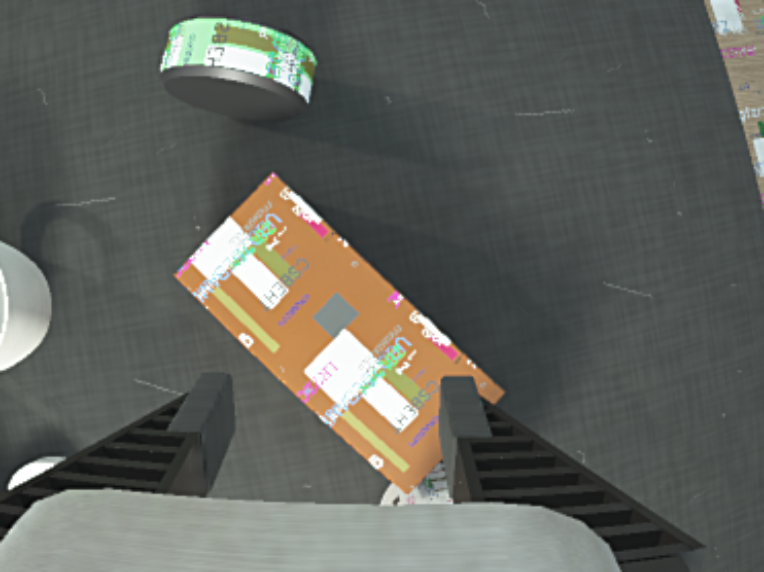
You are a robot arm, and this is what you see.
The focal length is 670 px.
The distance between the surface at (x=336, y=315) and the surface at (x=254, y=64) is 0.13 m.
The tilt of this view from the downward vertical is 4°.
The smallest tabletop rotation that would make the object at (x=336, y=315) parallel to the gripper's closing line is 43°.
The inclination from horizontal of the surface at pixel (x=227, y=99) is 90°.
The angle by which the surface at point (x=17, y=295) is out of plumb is 1°.
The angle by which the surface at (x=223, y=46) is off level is 1°.
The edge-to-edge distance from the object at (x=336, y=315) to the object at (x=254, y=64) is 0.04 m.
